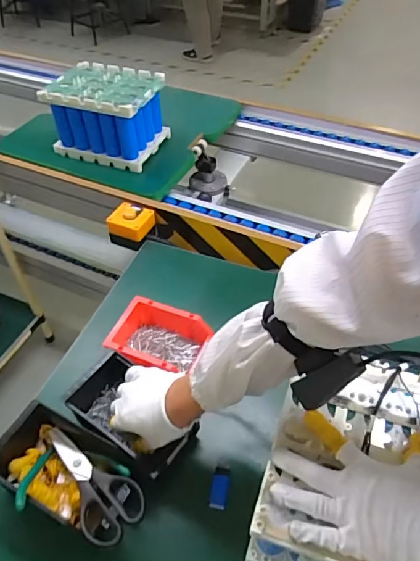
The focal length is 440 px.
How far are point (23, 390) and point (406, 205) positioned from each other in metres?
1.796

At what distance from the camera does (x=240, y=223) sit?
100.5 centimetres

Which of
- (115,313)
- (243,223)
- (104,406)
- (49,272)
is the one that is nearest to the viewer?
(104,406)

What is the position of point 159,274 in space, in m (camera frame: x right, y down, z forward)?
(-0.102, -0.013, 0.894)

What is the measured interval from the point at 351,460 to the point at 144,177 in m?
0.854

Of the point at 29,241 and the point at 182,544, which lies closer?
the point at 182,544

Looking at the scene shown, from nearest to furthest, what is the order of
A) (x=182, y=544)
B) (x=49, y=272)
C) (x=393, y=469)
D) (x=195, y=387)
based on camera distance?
1. (x=393, y=469)
2. (x=195, y=387)
3. (x=182, y=544)
4. (x=49, y=272)

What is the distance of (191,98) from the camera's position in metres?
1.428

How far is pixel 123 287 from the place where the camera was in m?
0.860

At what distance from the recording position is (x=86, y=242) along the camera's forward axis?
236.4cm

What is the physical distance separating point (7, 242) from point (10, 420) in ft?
2.329

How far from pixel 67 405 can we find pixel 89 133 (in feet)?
2.391

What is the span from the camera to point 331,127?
129.7 centimetres

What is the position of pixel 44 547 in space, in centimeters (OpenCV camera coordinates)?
(-21.5, 34.5, 58.1)

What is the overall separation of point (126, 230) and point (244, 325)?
1.837ft

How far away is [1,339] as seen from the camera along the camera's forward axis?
164.3cm

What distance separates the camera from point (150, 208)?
1013 mm

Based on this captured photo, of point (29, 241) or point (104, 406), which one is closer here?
point (104, 406)

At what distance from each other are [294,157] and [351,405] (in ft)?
3.266

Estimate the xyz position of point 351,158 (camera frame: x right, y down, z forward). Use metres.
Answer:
(0.414, -0.356, 1.282)

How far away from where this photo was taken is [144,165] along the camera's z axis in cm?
113.3

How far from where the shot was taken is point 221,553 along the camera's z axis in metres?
0.559

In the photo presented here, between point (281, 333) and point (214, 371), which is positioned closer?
point (281, 333)
